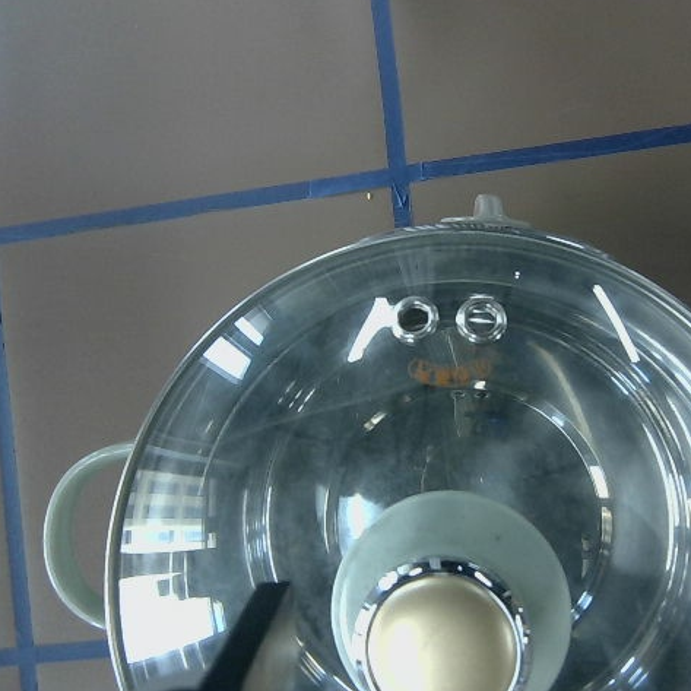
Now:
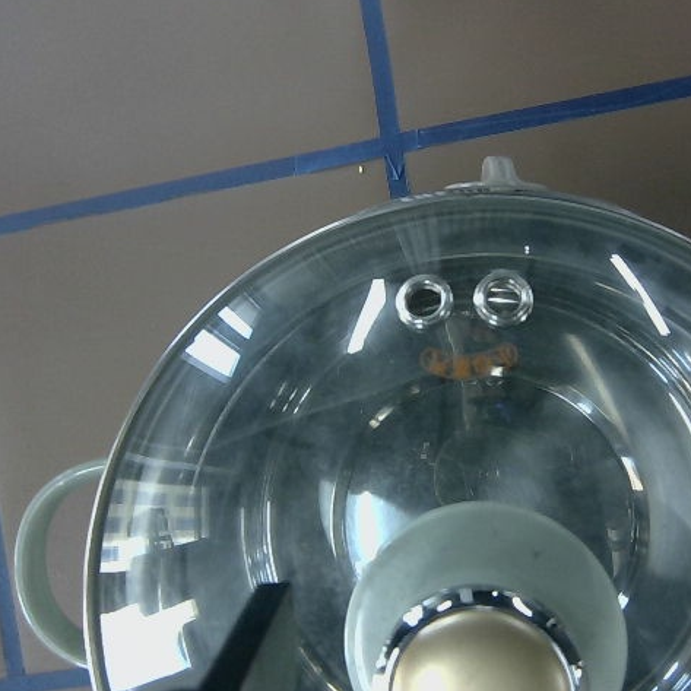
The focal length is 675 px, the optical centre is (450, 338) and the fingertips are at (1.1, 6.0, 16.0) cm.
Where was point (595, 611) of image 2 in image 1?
[545, 589]
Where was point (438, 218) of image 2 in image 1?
[432, 248]
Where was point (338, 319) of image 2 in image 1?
[340, 330]
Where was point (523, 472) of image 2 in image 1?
[501, 477]
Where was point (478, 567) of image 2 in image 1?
[447, 543]
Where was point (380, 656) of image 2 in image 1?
[359, 616]
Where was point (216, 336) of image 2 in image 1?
[232, 343]
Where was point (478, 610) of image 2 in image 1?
[444, 577]
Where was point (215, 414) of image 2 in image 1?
[226, 411]
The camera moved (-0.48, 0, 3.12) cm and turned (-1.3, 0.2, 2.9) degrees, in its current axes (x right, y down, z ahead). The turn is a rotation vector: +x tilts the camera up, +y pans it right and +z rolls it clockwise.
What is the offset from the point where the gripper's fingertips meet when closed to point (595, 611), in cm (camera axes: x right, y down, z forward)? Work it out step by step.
Same point in image 1: (545, 589)
Lens distortion: small
Without the rotation = (545, 589) rotated by (1.3, -0.2, -2.9) degrees = (554, 567)
Shift in y = 567 - 611 = -44 px
Pixels from centre = 567 - 338 = 229 px
Depth = (focal length × move down - pixels from centre × move ahead) / shift = (675 × 0 - 229 × 3.12) / (-44) = (0 - 714.48) / (-44) = -714.48 / (-44) = 16.2 cm
Right of the camera = (x - centre x) × depth / focal length = (595 - 450) × 16.2 / 675 = 3.5 cm
Down from the camera = (y - centre y) × depth / focal length = (611 - 338) × 16.2 / 675 = 6.6 cm
From the fingertips = (right, down, depth) - fingertips = (3.5, 6.6, 16.2) - (1.1, 6.0, 16.0) = (2.4, 0.6, 0.2) cm
Between the fingers? maybe
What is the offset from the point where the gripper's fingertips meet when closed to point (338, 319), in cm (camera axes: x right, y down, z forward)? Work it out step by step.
Same point in image 1: (340, 330)
Lens distortion: small
Without the rotation = (340, 330) rotated by (1.3, -0.2, -2.9) degrees = (337, 320)
Shift in x = 337 - 338 = -1 px, too small to triangulate
Depth by eye ≈ 21.7 cm
Right of the camera = (x - centre x) × depth / focal length = (338 - 450) × 21.7 / 675 = -3.6 cm
Down from the camera = (y - centre y) × depth / focal length = (319 - 338) × 21.7 / 675 = -0.6 cm
From the fingertips = (right, down, depth) - fingertips = (-3.6, -0.6, 21.7) - (1.1, 6.0, 16.0) = (-4.7, -6.6, 5.7) cm
Between the fingers? no
